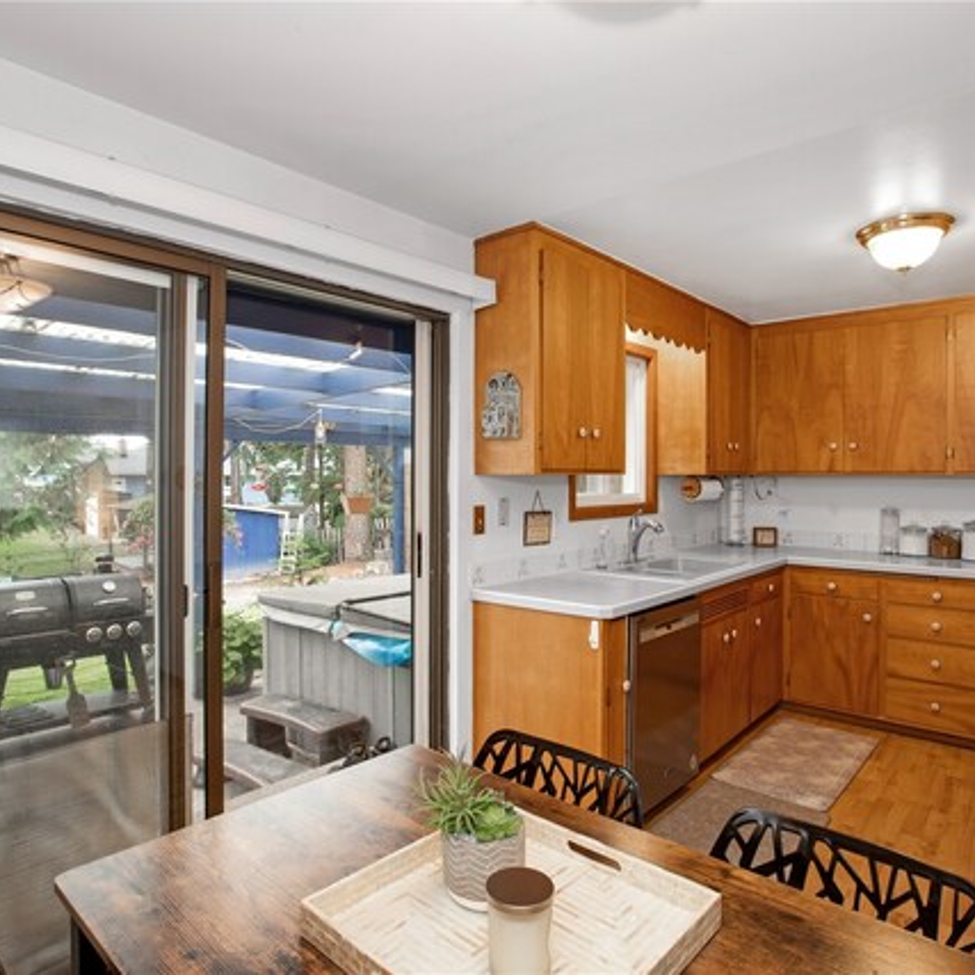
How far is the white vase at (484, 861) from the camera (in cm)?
107.9
